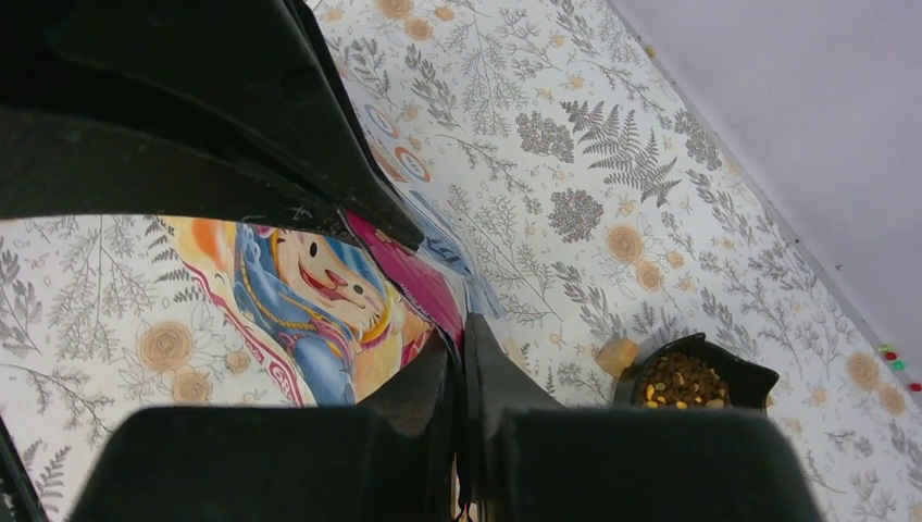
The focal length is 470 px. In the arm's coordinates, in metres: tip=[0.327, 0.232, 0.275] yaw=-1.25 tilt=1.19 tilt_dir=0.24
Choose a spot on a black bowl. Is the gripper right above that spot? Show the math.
Black bowl: pixel (750, 380)
Going straight down, the gripper lands at: (406, 382)
Offset right in the picture ≈ 0.292 m
Offset up in the picture ≈ 0.000 m
Picture right, in the arm's axes = (cos(yaw), sin(yaw)) = (cos(-1.25), sin(-1.25)) = (0.315, -0.949)
Picture up, in the arm's axes = (-sin(yaw), cos(yaw)) = (0.949, 0.315)
Move = offset right × picture right + offset up × picture up = 0.292 × (0.315, -0.949) + 0.000 × (0.949, 0.315) = (0.092, -0.277) m
Target = tip + move = (0.327, 0.232) + (0.092, -0.277) = (0.419, -0.045) m
Distance to move = √(0.092² + (-0.277)²) = 0.292 m
Lined up (within 0.02 m)? 0.292 ≥ 0.02, so no
